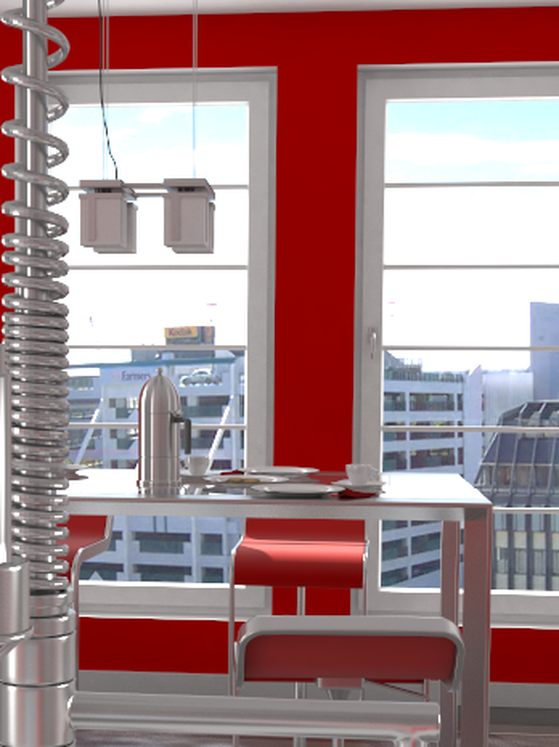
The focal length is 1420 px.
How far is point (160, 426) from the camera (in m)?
3.454
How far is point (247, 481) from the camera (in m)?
3.477
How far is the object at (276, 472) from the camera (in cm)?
376.5
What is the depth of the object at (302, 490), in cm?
324.3
